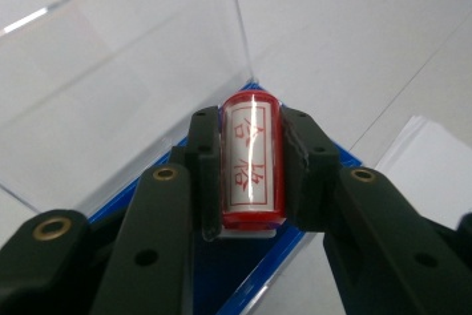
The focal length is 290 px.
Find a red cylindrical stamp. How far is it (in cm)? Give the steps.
Position in the image: (250, 134)
Opposite edges: (252, 91), (252, 229)
Apparent size = 229 − 91 = 138 px
True size ≈ 5.0 cm
Depth = focal length × true size ÷ apparent size = 290 × 5.0 ÷ 138 = 10.5 cm
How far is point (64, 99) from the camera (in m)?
0.19
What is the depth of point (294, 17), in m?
0.23
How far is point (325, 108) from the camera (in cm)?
19.6
